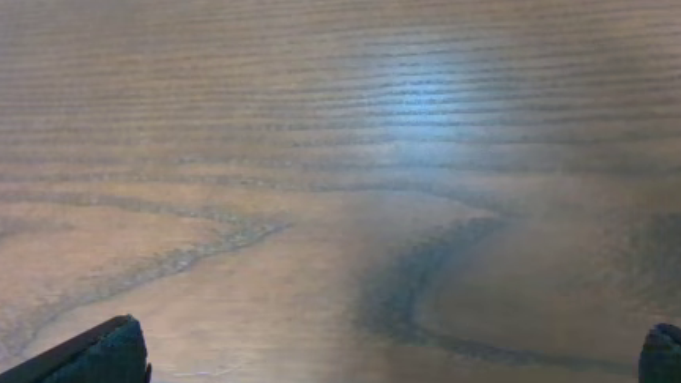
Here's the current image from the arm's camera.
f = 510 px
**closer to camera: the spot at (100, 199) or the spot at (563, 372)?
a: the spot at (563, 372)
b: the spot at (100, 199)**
a

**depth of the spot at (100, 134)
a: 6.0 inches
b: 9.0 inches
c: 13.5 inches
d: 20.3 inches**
b

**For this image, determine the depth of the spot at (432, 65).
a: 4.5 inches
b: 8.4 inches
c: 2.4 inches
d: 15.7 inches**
b

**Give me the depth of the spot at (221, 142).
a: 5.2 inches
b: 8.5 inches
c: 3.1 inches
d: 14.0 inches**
b

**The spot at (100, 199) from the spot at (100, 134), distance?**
1.2 inches.

